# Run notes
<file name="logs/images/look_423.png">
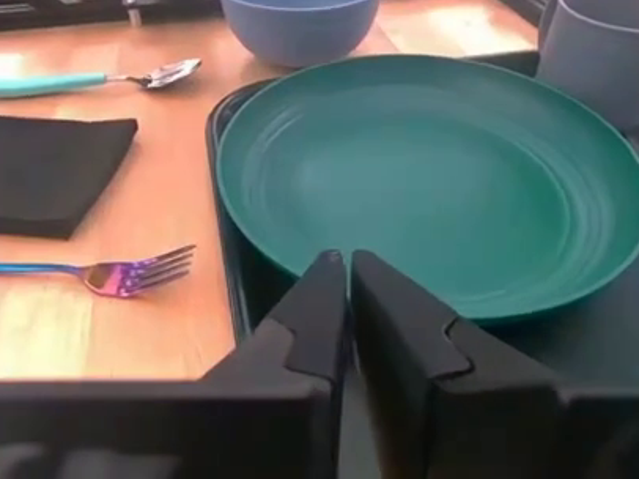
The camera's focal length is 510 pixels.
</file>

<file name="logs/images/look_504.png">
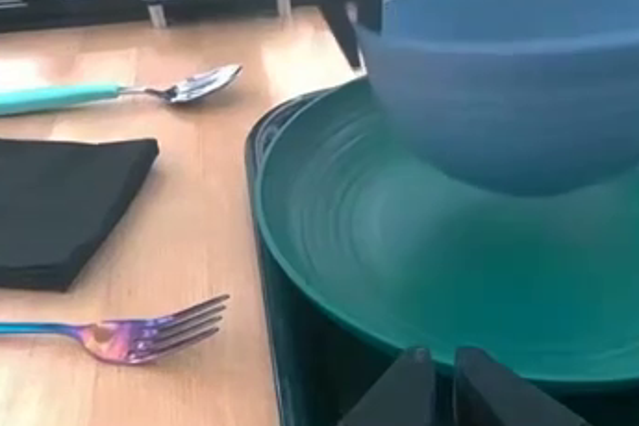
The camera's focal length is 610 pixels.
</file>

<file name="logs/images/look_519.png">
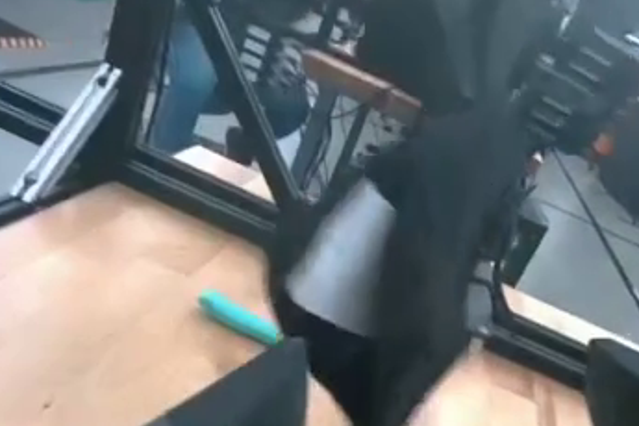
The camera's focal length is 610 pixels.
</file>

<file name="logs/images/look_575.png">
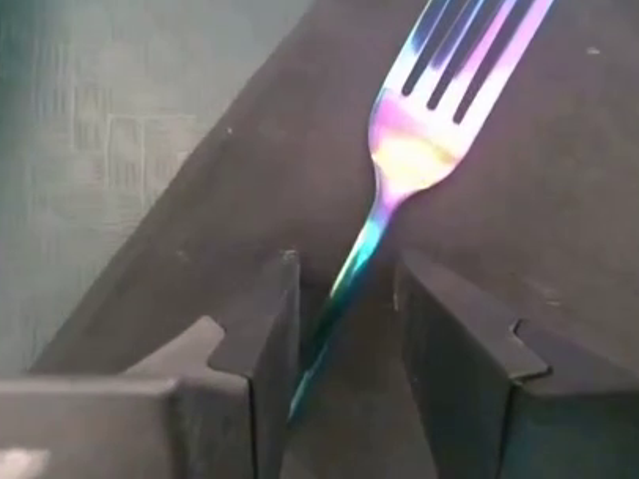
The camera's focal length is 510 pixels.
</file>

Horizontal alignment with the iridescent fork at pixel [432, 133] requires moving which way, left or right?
right
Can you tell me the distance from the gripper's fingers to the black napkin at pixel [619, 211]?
2.4 inches
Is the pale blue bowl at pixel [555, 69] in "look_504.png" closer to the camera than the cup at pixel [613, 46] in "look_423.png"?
yes
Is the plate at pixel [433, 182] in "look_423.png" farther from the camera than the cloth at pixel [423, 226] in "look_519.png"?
yes
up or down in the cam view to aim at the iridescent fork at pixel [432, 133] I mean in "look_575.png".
up
